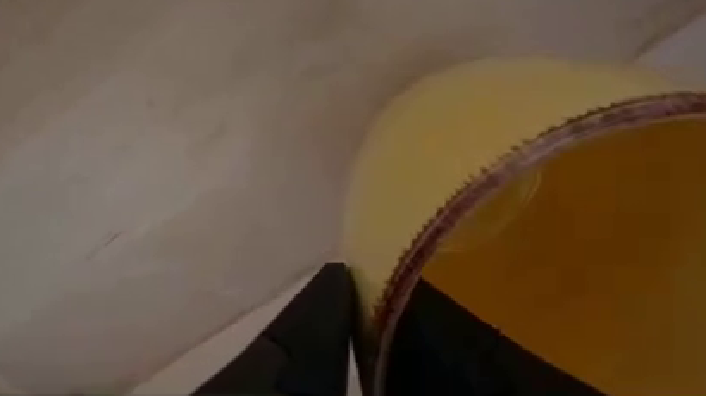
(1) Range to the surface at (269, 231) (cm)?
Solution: 19.4 cm
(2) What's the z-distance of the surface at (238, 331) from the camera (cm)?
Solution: 20.7 cm
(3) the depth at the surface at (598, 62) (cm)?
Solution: 18.8 cm
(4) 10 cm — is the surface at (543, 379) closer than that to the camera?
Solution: yes
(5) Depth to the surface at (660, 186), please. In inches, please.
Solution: 5.0 in
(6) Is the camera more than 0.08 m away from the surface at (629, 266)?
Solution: yes
